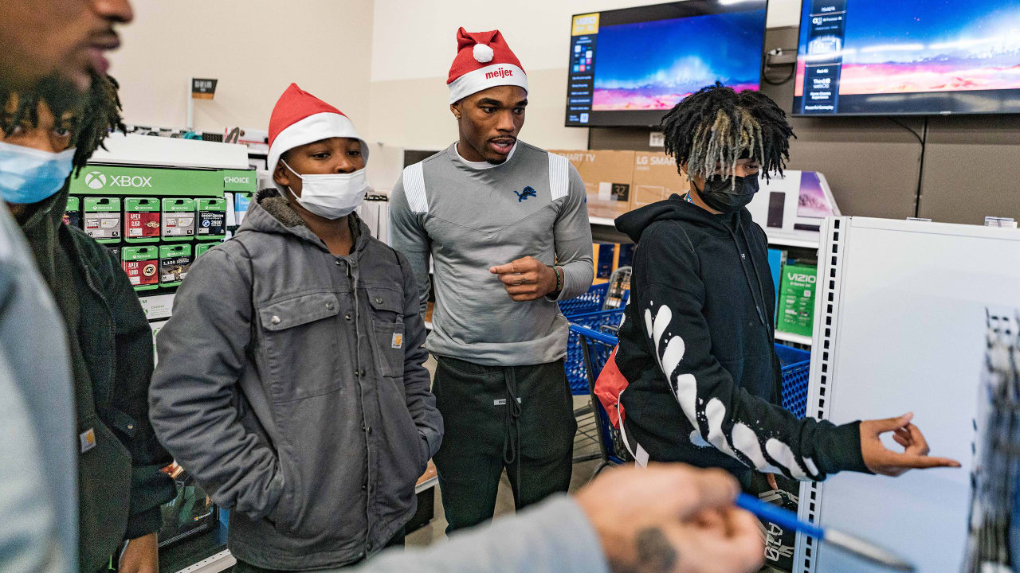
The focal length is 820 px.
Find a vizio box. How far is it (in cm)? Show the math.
Location: (797, 300)
Edges: (794, 333), (800, 265)
Apparent size = √((800 − 794)² + (333 − 265)²) = 68 px
True size ≈ 28.8 cm
Depth = focal length × true size / apparent size = 820 × 28.8 / 68 = 347.3 cm
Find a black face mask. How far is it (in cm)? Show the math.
Location: (728, 192)
Edges: (701, 196), (757, 189)
Apparent size = √((757 − 701)² + (196 − 189)²) = 56 px
True size ≈ 11.7 cm
Depth = focal length × true size / apparent size = 820 × 11.7 / 56 = 171.3 cm
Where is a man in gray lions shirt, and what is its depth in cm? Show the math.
Location: (496, 286)
Edges: (484, 33), (492, 514)
Apparent size = √((492 − 484)² + (514 − 33)²) = 481 px
True size ≈ 127.0 cm
Depth = focal length × true size / apparent size = 820 × 127.0 / 481 = 216.5 cm
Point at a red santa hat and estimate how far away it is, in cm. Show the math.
Location: (306, 123)
Edges: (269, 123), (353, 123)
Apparent size = 353 − 269 = 84 px
True size ≈ 17.9 cm
Depth = focal length × true size / apparent size = 820 × 17.9 / 84 = 174.7 cm
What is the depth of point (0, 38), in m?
0.772
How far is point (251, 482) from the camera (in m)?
1.507
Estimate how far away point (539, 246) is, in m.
2.192
